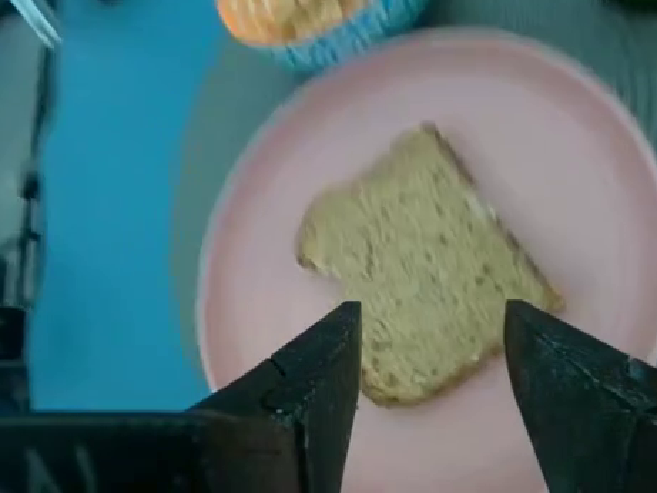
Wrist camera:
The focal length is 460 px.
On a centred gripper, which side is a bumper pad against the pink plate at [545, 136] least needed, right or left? Left
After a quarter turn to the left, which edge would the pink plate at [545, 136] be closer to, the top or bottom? Top
